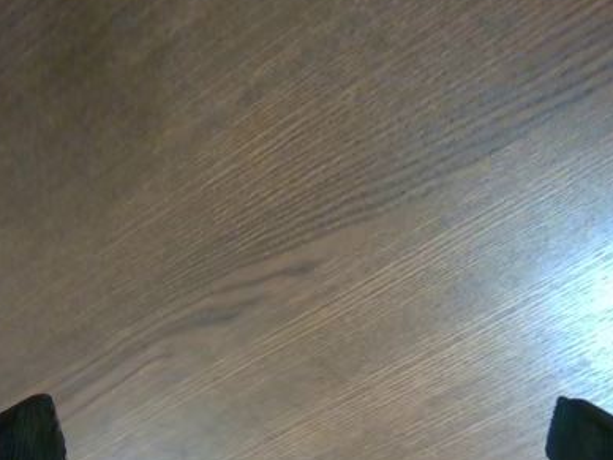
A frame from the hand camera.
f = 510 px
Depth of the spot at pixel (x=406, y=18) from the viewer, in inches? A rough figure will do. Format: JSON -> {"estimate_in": 9}
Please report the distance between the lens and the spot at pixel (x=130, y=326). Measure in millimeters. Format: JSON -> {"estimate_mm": 286}
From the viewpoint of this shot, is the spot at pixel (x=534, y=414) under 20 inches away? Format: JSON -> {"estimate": true}
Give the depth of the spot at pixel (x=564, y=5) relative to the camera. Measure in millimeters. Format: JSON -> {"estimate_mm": 233}
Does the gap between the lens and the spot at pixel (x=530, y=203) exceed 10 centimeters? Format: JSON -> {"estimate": true}
